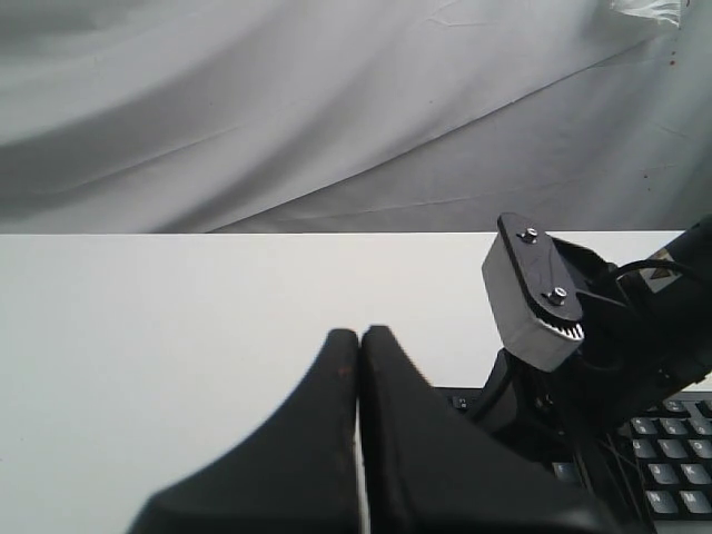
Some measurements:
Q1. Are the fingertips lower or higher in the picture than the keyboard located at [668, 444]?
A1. Higher

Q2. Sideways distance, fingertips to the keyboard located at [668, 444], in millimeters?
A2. Right: 192mm

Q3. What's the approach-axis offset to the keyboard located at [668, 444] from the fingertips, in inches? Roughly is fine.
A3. 7in

